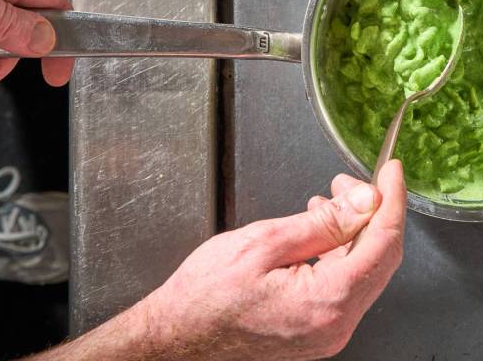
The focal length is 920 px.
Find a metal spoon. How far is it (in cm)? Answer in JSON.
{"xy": [414, 98], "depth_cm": 51.3}
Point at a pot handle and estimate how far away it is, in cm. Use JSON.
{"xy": [145, 37], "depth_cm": 49.8}
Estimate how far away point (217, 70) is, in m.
0.614
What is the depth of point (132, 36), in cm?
49.6
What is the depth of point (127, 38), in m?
0.495
